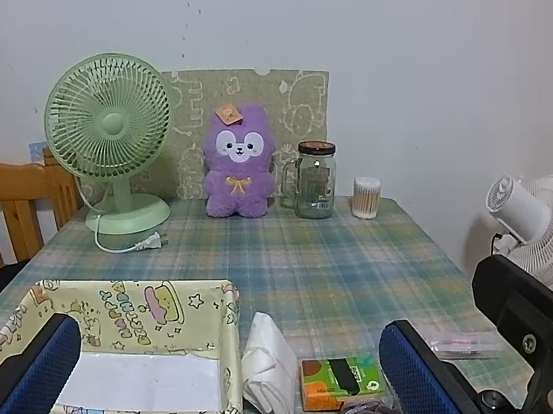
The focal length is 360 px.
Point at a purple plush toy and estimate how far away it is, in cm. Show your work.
Location: (238, 151)
Edges: (238, 122), (240, 214)
Size in pixels = √((240 - 238)² + (214 - 122)²) = 92 px
Actual size ≈ 18.2 cm
Depth = focal length · actual size / size in pixels = 360 · 18.2 / 92 = 71.2 cm
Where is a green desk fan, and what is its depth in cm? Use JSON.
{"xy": [107, 114], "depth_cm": 52.8}
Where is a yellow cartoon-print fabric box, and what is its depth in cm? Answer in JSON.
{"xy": [173, 318], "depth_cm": 32.9}
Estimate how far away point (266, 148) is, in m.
0.693
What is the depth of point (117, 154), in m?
0.564
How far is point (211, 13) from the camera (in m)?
0.655
